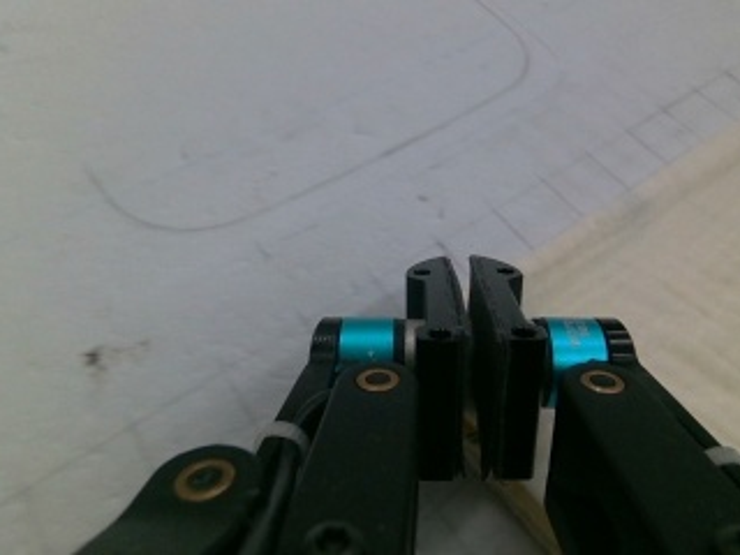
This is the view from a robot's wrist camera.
Which is closest to the camera between the spot at (706, 496) and the spot at (542, 276)? the spot at (706, 496)
I'd like the distance from the camera to the spot at (449, 366). (in cm) 7.7 centimetres
Let me know the depth of the spot at (431, 75). (in cm) 16.5 centimetres
